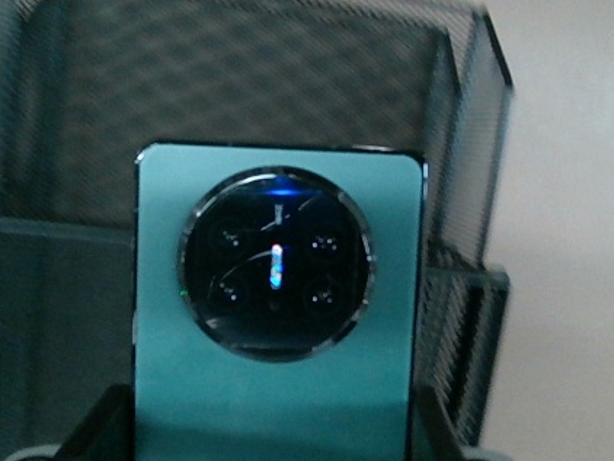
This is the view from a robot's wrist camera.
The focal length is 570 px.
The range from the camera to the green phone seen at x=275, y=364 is 14.1 cm.
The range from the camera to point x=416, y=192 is 13.8 cm.
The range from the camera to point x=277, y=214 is 13.2 cm.
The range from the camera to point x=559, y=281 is 41.4 cm.
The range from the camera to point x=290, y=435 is 14.4 cm.
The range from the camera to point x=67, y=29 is 33.8 cm.
